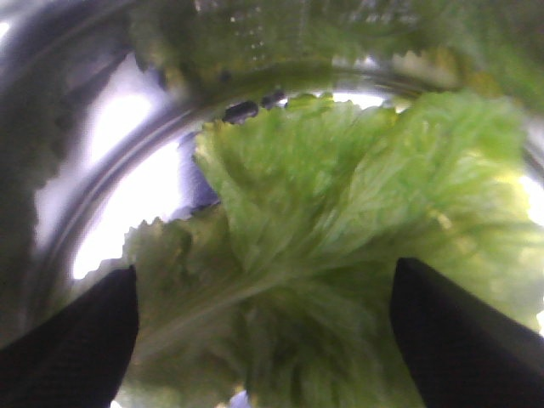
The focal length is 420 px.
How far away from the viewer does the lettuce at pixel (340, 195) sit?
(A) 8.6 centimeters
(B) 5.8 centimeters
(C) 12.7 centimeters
(C)
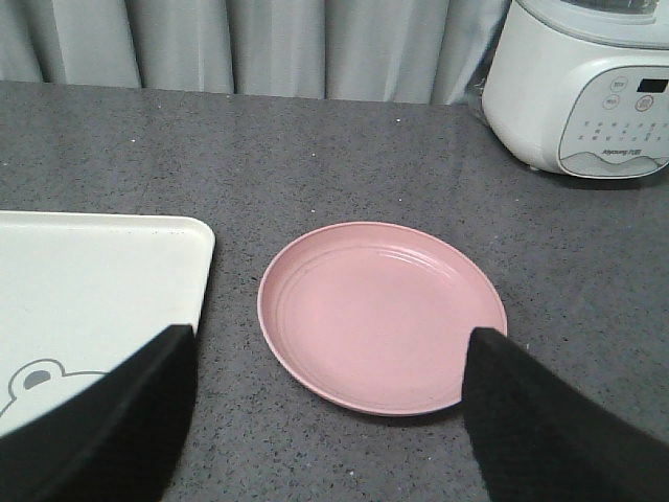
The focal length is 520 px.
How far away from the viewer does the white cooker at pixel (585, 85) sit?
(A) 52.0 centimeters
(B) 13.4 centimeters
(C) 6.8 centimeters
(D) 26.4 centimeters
(A)
